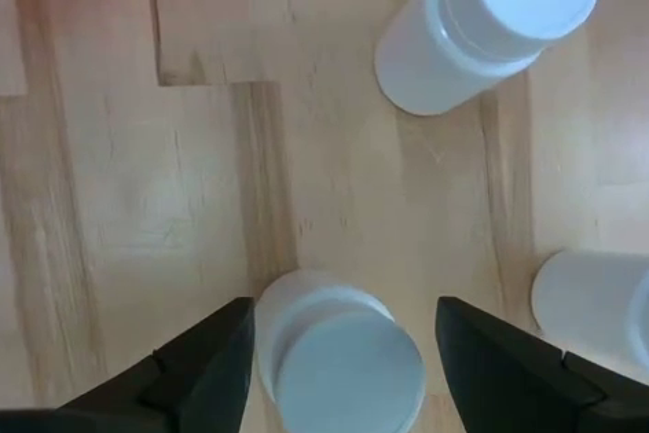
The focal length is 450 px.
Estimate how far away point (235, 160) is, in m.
0.17
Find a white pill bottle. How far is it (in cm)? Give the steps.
Pixel: (337, 364)
Endpoints: (268, 396), (403, 329)
Apparent size = sqrt((403 - 268)^2 + (396 - 329)^2) = 151 px
Physical size: about 3.3 cm
Depth = focal length * physical size / apparent size = 450 * 3.3 / 151 = 9.8 cm
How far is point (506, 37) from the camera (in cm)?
10.9
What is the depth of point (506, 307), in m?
0.19
